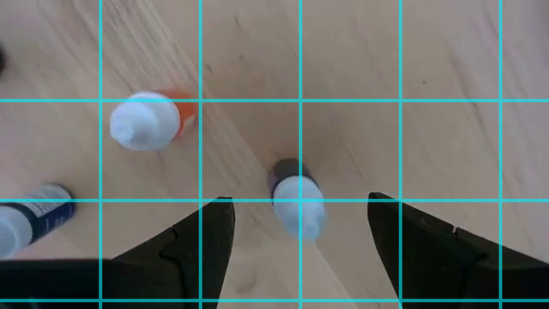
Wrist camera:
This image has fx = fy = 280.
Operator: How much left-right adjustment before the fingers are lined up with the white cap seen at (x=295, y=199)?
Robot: Left by 0.004 m.
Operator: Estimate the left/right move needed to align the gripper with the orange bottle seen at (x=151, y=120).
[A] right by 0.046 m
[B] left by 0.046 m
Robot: [B] left by 0.046 m
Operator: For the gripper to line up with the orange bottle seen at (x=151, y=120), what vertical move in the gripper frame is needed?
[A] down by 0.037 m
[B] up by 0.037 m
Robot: [B] up by 0.037 m
